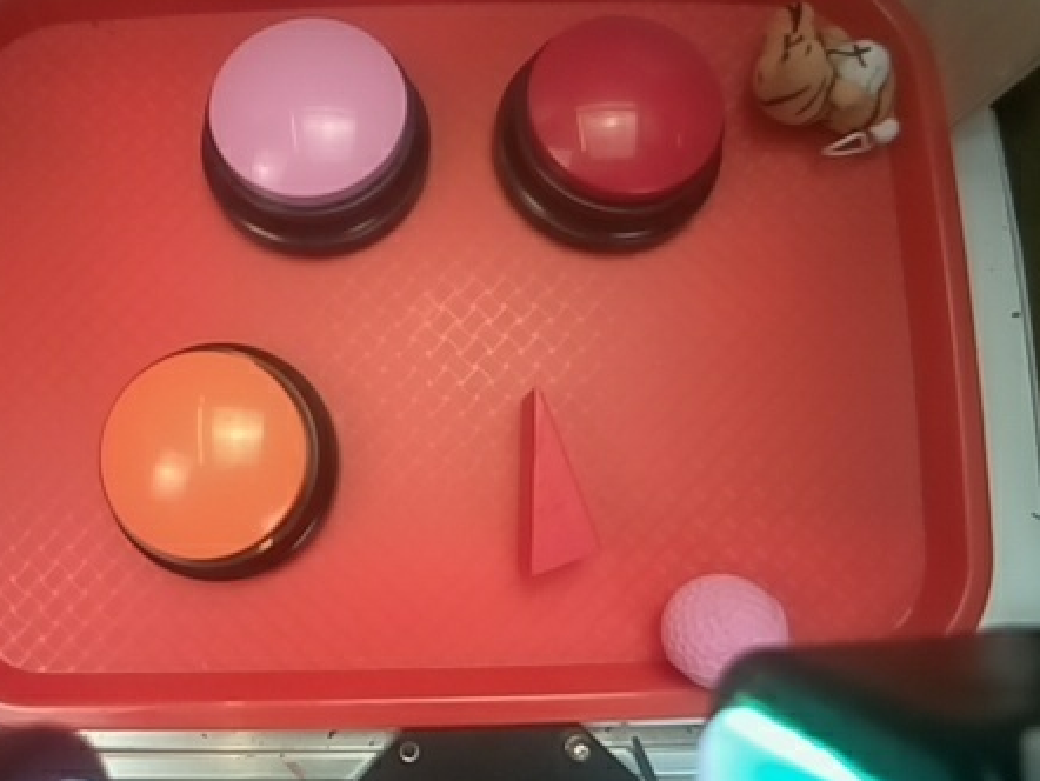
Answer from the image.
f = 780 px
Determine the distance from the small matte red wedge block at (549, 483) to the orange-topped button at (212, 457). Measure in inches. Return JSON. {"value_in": 4.6}
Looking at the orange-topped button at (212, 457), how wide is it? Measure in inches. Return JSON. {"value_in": 3.1}
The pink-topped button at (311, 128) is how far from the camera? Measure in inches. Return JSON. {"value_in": 10.6}
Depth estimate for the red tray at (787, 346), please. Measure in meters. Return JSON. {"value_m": 0.296}
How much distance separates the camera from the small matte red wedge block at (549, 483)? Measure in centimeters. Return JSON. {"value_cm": 27.8}
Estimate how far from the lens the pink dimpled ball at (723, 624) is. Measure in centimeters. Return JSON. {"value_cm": 27.1}
